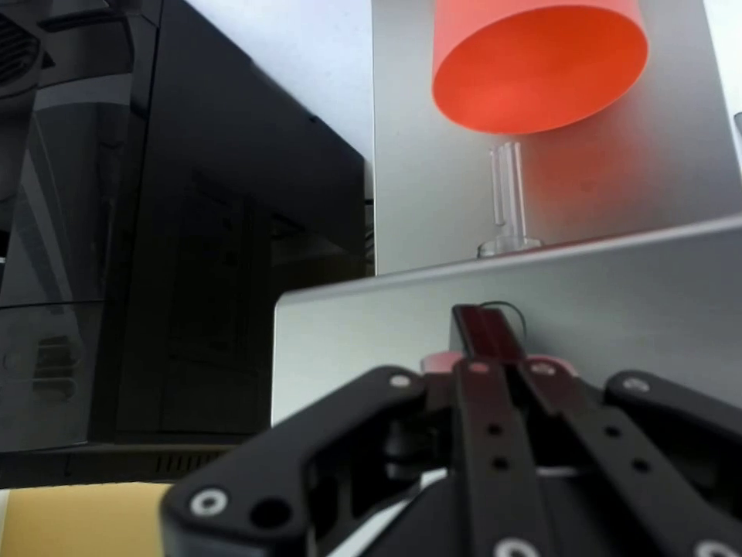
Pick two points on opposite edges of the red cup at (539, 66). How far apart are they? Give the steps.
True size ≈ 8.6 cm
Edge pixels: (433, 66), (644, 66)
Apparent size = 644 − 433 = 211 px
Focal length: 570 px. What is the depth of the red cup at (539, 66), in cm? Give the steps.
Distance from the camera = focal length × true size ÷ apparent size = 570 × 8.6 ÷ 211 = 23.2 cm
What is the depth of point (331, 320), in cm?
21.7
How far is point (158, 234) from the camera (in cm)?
35.8
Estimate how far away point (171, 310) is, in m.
0.360
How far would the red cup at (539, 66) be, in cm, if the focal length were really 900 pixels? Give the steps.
Distance from the camera = focal length × true size ÷ apparent size = 900 × 8.6 ÷ 211 = 36.7 cm
